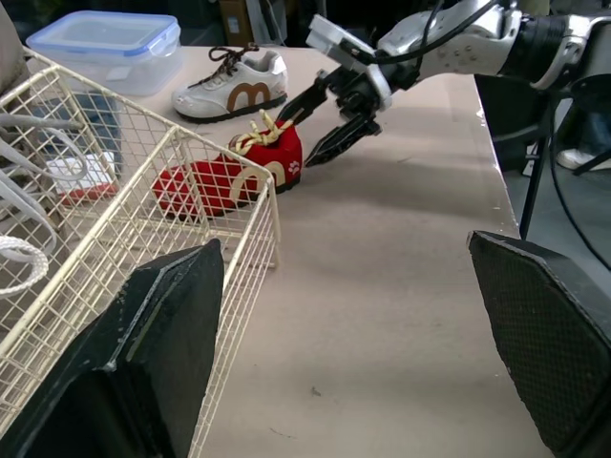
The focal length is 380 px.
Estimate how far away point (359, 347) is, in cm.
28.9
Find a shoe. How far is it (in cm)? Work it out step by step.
Pixel: (246, 85)
Edges: (173, 95), (285, 67)
Apparent size = sqrt((285 - 173)^2 + (95 - 67)^2) = 115 px
Physical size ≈ 16.9 cm
Depth = focal length * physical size / apparent size = 380 * 16.9 / 115 = 55.8 cm
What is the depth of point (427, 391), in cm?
26.3
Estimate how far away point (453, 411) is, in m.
0.252
